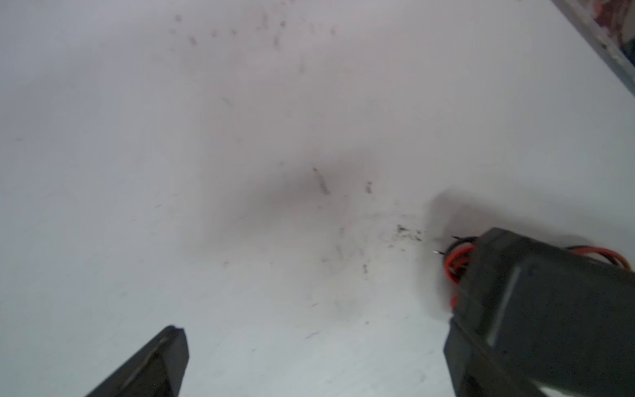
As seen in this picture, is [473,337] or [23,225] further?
[23,225]

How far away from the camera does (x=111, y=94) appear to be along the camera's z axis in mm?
207

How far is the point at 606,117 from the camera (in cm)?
19.0

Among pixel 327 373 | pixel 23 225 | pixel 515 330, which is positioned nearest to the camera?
pixel 515 330

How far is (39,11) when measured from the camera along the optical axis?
0.719 ft

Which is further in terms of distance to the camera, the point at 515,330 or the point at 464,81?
the point at 464,81

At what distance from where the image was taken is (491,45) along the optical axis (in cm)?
19.9

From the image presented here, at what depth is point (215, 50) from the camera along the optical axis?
209 mm

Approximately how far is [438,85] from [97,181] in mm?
260

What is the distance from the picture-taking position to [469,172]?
7.44 inches

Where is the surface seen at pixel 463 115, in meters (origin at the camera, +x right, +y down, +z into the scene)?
(0.105, -0.056, 0.194)

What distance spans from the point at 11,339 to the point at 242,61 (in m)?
0.242

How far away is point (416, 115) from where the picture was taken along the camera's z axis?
19.5cm

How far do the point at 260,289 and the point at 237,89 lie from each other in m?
0.138

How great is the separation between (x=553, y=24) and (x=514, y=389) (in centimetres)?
24.8

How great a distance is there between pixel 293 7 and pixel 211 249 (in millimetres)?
185

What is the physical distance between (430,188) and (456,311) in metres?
0.073

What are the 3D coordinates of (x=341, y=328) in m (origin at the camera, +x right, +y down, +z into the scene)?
(0.016, 0.077, 0.180)

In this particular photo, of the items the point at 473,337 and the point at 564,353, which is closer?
the point at 473,337

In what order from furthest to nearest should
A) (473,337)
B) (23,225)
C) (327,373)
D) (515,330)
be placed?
(23,225), (327,373), (515,330), (473,337)

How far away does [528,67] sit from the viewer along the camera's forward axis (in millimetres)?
196

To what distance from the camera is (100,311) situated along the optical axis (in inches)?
7.36

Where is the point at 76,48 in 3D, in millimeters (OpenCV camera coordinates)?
(-197, -115, 213)
